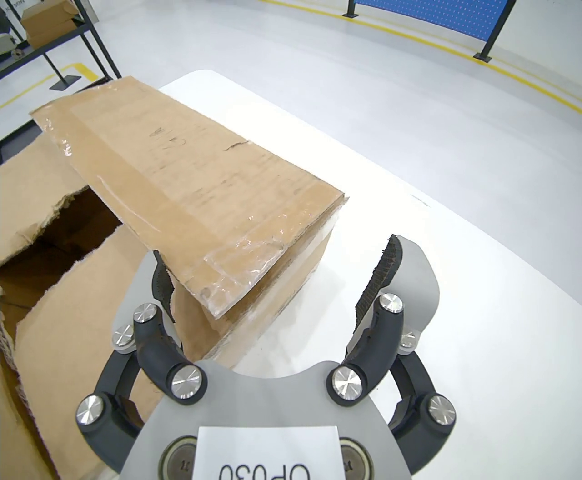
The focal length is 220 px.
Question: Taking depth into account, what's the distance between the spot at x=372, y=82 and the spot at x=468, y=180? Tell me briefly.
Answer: I get 1.03 m.

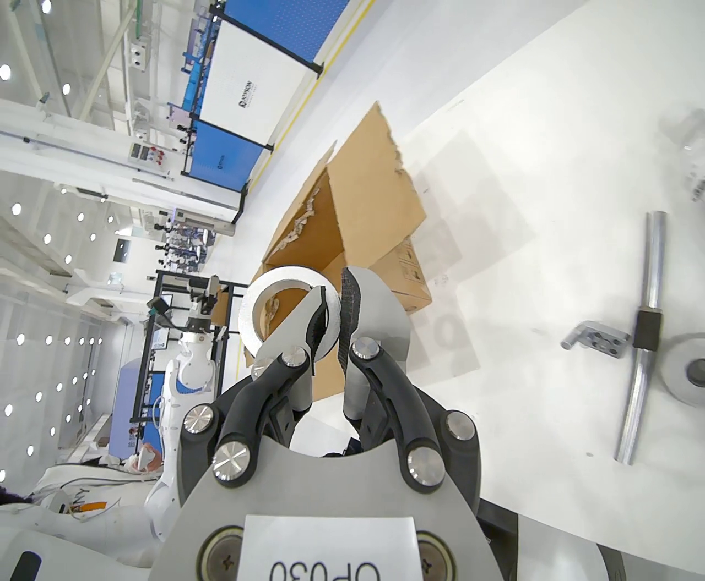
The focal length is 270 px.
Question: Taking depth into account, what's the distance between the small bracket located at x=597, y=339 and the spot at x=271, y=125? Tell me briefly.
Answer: I get 3.97 m.

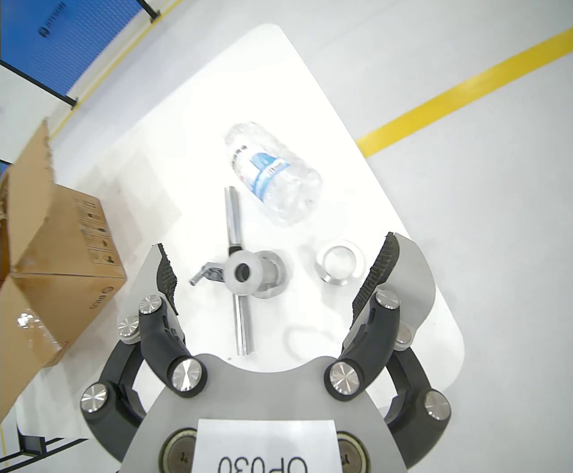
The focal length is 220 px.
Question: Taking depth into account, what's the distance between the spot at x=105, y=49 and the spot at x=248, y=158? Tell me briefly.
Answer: I get 3.12 m.

